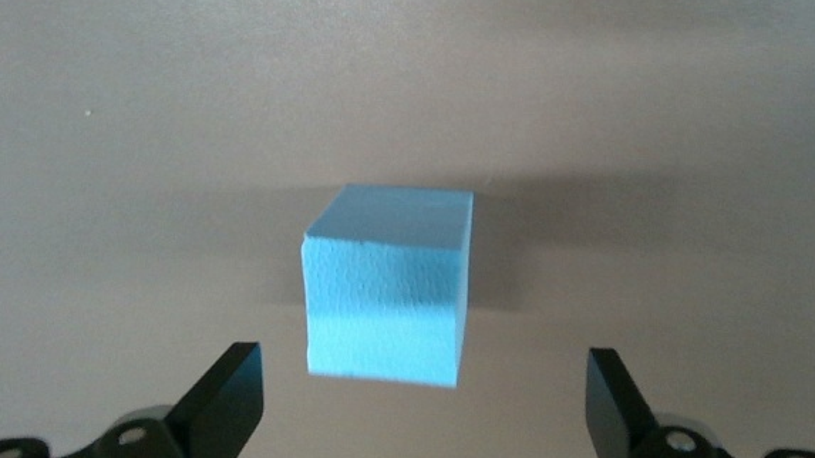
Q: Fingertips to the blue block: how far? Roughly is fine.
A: Approx. 5 centimetres.
